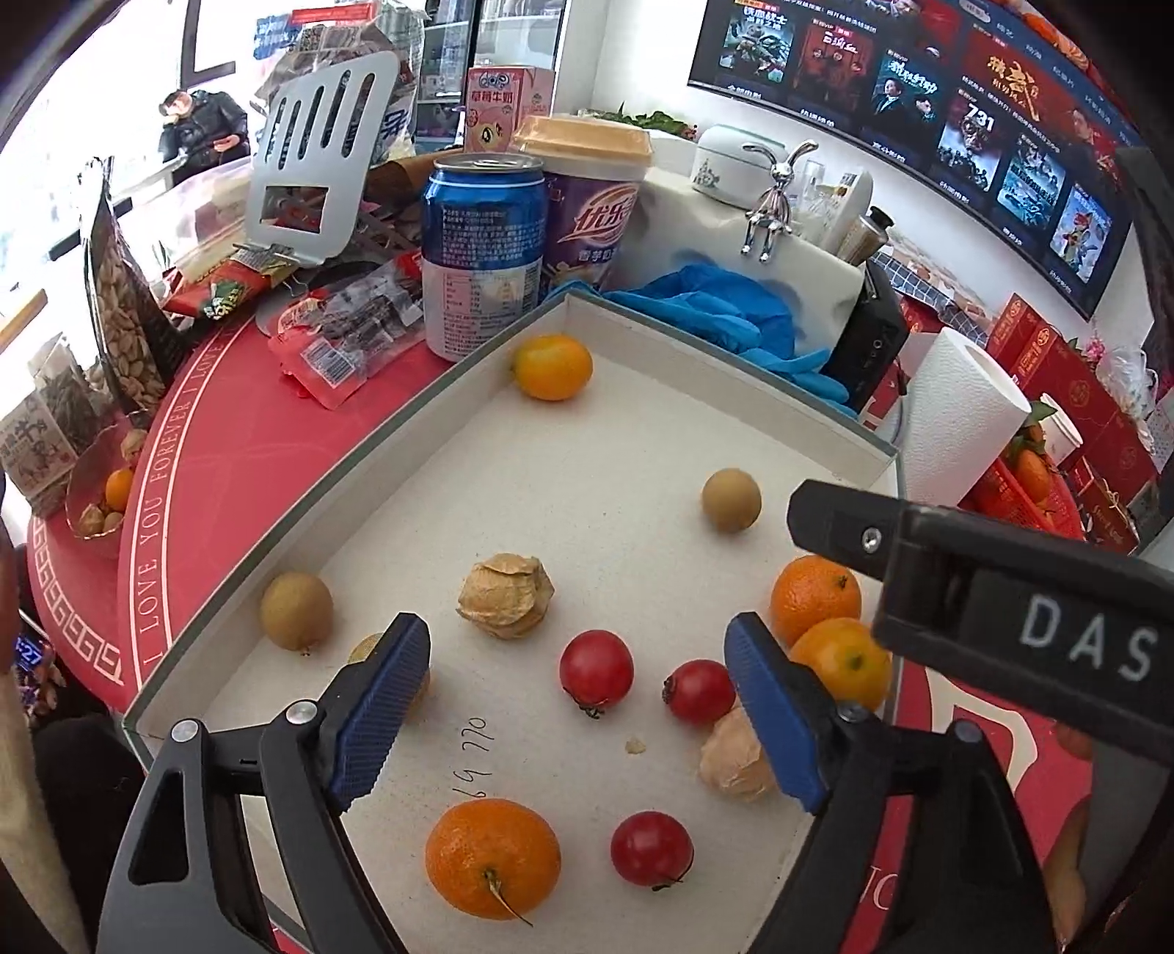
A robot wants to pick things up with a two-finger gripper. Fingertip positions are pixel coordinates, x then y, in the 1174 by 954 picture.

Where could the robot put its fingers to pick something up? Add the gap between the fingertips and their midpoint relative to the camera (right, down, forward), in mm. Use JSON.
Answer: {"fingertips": [[497, 683], [508, 541]], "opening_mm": 53, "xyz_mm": [-25, 36, 147]}

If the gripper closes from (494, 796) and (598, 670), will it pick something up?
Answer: No

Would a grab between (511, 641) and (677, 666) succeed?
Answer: No

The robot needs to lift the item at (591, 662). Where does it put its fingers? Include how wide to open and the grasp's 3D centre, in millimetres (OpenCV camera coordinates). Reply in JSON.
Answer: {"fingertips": [[521, 740], [651, 615]], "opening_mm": 62, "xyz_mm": [5, 56, 138]}

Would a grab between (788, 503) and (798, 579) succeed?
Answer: No

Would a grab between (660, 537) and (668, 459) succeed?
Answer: No

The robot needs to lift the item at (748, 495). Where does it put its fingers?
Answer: [[712, 462], [736, 577]]

